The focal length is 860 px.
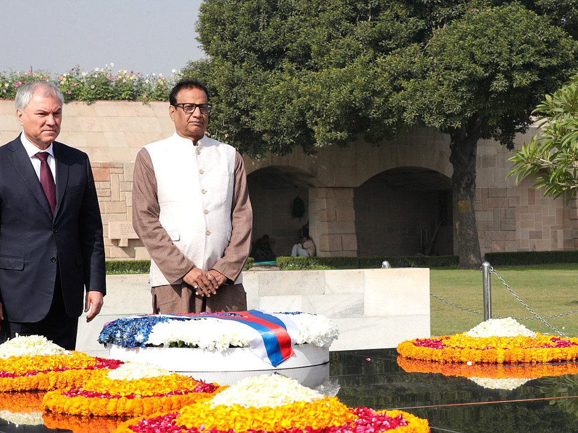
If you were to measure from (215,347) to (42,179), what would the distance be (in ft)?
3.57

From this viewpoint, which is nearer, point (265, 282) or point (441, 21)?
point (265, 282)

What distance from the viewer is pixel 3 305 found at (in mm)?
3733

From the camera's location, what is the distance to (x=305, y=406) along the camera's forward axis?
2.46 meters

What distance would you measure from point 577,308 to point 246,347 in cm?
1014

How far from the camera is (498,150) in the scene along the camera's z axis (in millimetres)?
23945

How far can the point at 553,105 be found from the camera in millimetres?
11600

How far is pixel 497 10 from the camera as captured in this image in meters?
17.2

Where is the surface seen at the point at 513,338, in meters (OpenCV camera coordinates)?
(1.27, 0.69, 4.93)

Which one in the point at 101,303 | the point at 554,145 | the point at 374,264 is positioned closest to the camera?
the point at 101,303

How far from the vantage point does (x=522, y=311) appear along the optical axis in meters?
12.3

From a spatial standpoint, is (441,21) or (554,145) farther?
(441,21)

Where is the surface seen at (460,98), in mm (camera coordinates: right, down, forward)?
(3399, -2346, 17169)

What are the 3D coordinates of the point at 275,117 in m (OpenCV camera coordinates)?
(-0.29, -2.09, 18.00)

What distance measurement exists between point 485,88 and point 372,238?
31.4ft

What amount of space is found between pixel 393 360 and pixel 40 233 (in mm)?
2068

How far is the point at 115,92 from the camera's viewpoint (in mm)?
19370

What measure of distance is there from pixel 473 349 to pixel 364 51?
1402cm

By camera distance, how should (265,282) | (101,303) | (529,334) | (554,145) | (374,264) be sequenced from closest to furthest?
(101,303) < (529,334) < (265,282) < (554,145) < (374,264)

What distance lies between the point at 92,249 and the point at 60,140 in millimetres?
14511

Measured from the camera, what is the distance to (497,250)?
78.1ft

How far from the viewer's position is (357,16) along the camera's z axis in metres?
18.7

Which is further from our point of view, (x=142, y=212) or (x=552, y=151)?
(x=552, y=151)
